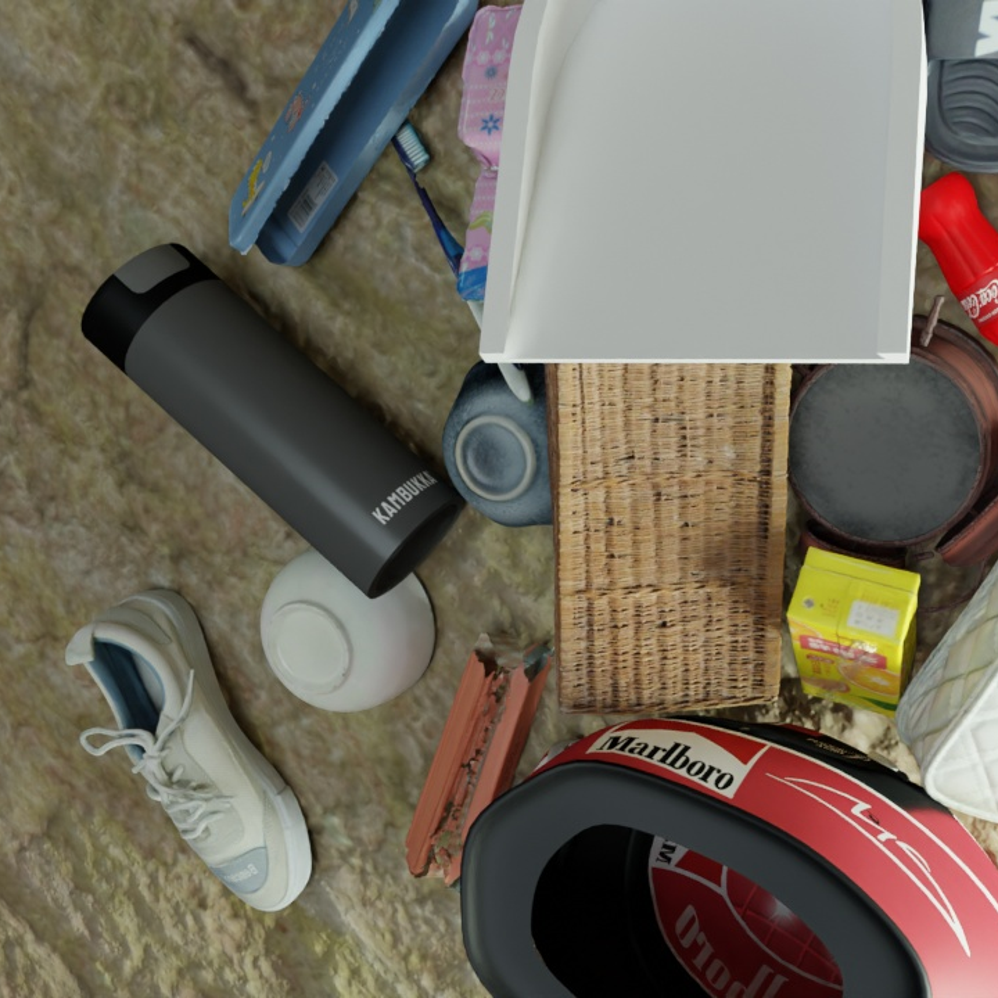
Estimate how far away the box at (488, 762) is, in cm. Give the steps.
Opposite edges: (533, 645), (450, 885)
True size across the line of sight ≈ 16.1 cm
Size in the image = √((533 − 450)² + (885 − 645)²) = 254 px
Focal length ≈ 1270 px
Distance = focal length × true size / size in the image = 1270 × 16.1 / 254 = 80.5 cm
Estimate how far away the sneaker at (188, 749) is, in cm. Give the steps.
Opposite edges: (109, 607), (276, 912)
True size across the line of sight ≈ 23.6 cm
Size in the image = √((276 − 109)² + (912 − 607)²) = 348 px
Distance = focal length × true size / size in the image = 1270 × 23.6 / 348 = 86.1 cm
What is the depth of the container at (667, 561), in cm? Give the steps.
Opposite edges: (669, 363), (667, 712)
True size across the line of sight ≈ 18.3 cm
Size in the image = √((669 − 667)² + (712 − 363)²) = 349 px
Distance = focal length × true size / size in the image = 1270 × 18.3 / 349 = 66.6 cm
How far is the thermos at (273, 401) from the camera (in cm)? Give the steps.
Opposite edges: (116, 271), (427, 556)
True size across the line of sight ≈ 25.6 cm
Size in the image = √((427 − 116)² + (556 − 271)²) = 422 px
Distance = focal length × true size / size in the image = 1270 × 25.6 / 422 = 77.0 cm
